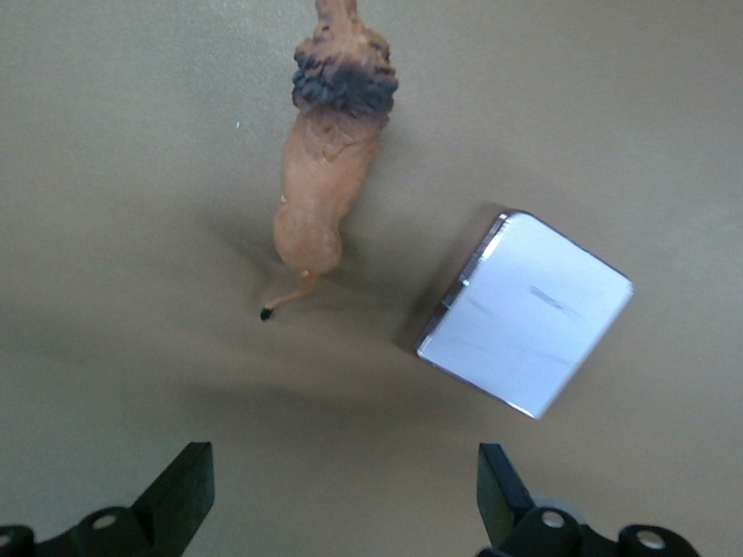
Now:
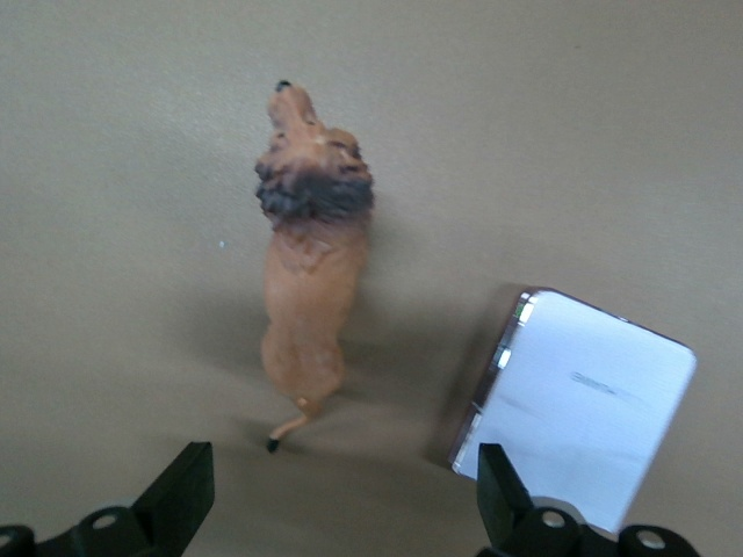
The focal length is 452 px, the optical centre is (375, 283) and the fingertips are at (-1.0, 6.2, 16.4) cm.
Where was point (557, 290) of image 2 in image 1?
[533, 215]
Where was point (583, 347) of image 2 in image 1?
[544, 267]
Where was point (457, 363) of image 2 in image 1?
[435, 265]
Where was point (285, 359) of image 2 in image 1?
[296, 233]
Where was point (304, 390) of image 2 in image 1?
[309, 263]
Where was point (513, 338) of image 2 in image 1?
[487, 251]
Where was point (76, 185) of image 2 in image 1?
[97, 40]
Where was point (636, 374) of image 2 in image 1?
[583, 295]
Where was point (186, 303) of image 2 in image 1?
[197, 175]
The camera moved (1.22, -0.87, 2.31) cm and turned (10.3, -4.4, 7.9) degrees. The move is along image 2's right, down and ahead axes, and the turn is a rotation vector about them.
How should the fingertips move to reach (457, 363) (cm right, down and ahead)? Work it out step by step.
In image 1: (435, 265)
Lens distortion: small
Corrected for the turn = (435, 265) rotated by (-10.3, 4.4, -7.9) degrees = (474, 336)
Parallax in y = 336 - 363 = -27 px
Pixels from centre = 336 - 283 = 53 px
Depth = (focal length * move down - pixels from centre * move ahead) / parallax = (452 * (-0.87) - 53 * 2.31) / (-27) = (-393.24 - 122.43) / (-27) = -515.67 / (-27) = 19.1 cm
Right of the camera = (x - centre x) * depth / focal length = (457 - 375) * 19.1 / 452 = 3.5 cm
Down from the camera = (y - centre y) * depth / focal length = (363 - 283) * 19.1 / 452 = 3.4 cm
From the fingertips = (right, down, depth) - fingertips = (3.5, 3.4, 19.1) - (-1.0, 6.2, 16.4) = (4.5, -2.8, 2.7) cm
Would closing now pinch that exact spot? no
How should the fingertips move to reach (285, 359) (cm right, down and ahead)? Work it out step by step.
In image 1: (296, 233)
Lens distortion: small
Corrected for the turn = (296, 233) rotated by (-10.3, 4.4, -7.9) degrees = (331, 323)
Parallax in x = 331 - 285 = 46 px
Pixels from centre = 331 - 375 = -44 px
Depth = (focal length * move right - pixels from centre * move ahead) / parallax = (452 * 1.22 - (-44) * 2.31) / 46 = (551.44 - (-101.64)) / 46 = 653.08 / 46 = 14.2 cm
Right of the camera = (x - centre x) * depth / focal length = (285 - 375) * 14.2 / 452 = -2.8 cm
Down from the camera = (y - centre y) * depth / focal length = (359 - 283) * 14.2 / 452 = 2.4 cm
From the fingertips = (right, down, depth) - fingertips = (-2.8, 2.4, 14.2) - (-1.0, 6.2, 16.4) = (-1.8, -3.8, -2.2) cm
Would closing now pinch that exact spot? no
